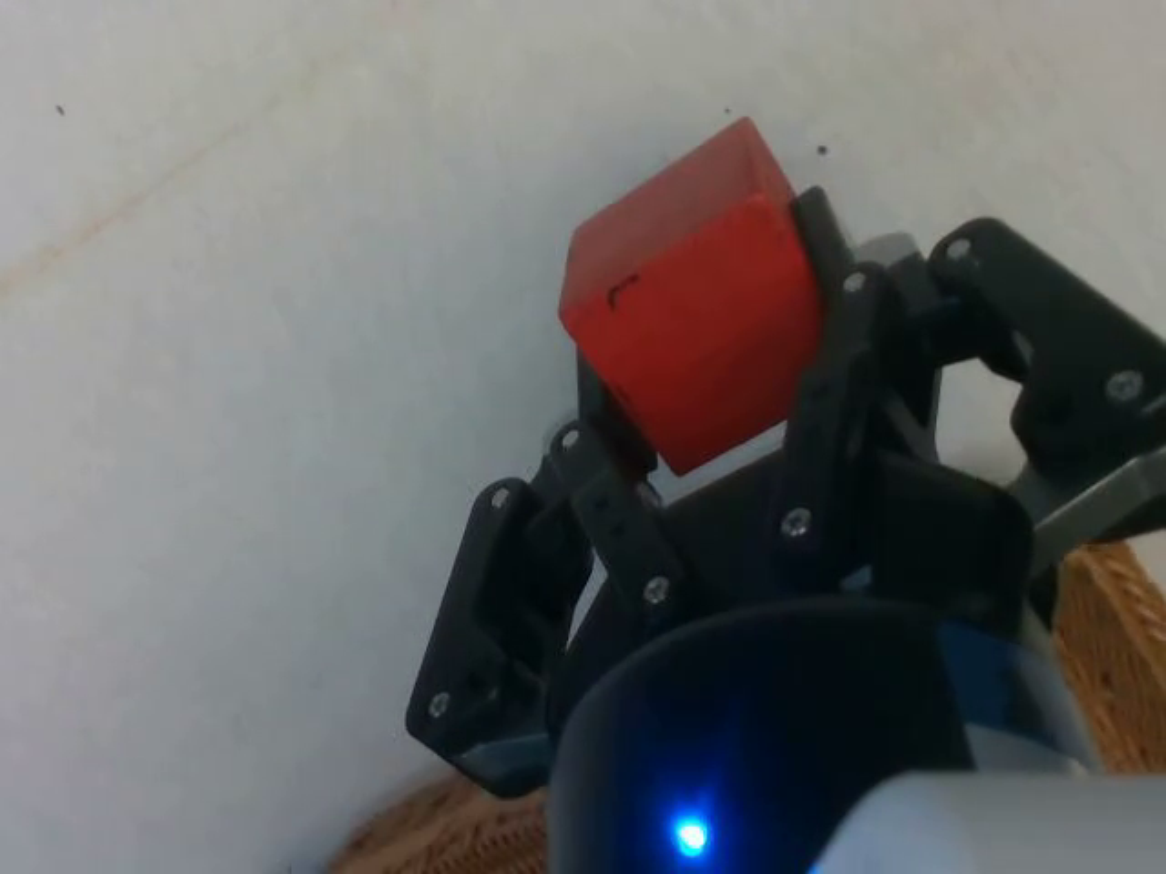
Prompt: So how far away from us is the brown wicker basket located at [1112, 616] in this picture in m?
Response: Approximately 0.363 m.

